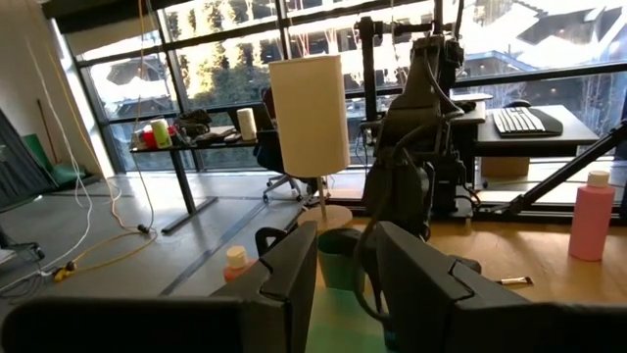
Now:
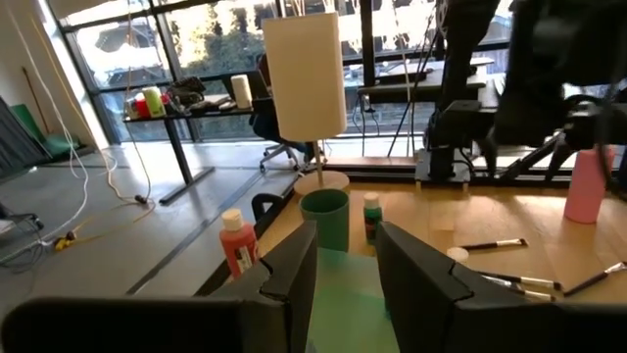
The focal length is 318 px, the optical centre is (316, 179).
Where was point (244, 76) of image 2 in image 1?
[249, 110]
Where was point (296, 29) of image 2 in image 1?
[300, 71]
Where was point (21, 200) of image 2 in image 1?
[23, 229]
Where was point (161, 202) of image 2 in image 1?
[163, 232]
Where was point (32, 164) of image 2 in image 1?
[38, 192]
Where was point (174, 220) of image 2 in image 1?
[176, 250]
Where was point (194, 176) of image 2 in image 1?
[197, 205]
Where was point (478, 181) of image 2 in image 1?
[481, 217]
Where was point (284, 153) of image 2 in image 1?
[287, 183]
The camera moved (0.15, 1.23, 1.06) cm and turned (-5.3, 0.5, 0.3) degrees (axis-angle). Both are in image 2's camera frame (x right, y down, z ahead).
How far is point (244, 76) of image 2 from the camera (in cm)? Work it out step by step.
Same point in image 1: (249, 110)
Lens distortion: small
Without the rotation = (249, 110) rotated by (5.3, -0.5, -0.3) degrees = (244, 79)
Disparity in y = 79 − 76 = 3 px, too small to triangulate
Depth by eye ≈ 226.0 cm
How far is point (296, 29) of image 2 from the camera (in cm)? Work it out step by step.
Same point in image 1: (300, 71)
Lens distortion: small
Without the rotation = (300, 71) rotated by (5.3, -0.5, -0.3) degrees = (296, 37)
Disparity in y = 37 − 29 = 8 px, too small to triangulate
Depth by eye ≈ 59.3 cm
